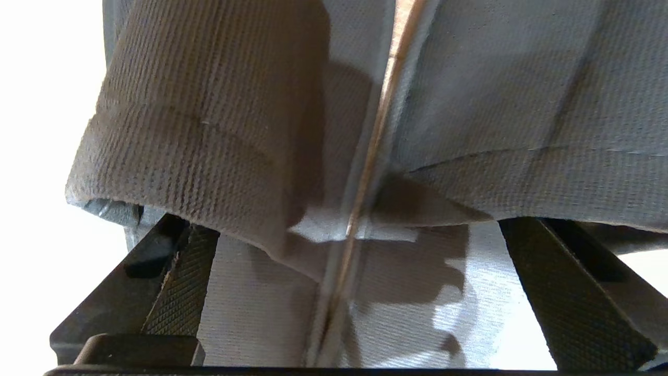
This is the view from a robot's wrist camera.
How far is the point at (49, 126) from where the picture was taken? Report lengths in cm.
12.6 centimetres, roughly.
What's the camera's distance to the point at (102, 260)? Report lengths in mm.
138 millimetres, roughly.
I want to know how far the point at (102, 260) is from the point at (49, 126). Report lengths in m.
roughly 0.056 metres
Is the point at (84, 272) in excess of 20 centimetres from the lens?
No.
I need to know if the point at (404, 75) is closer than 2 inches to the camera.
No.
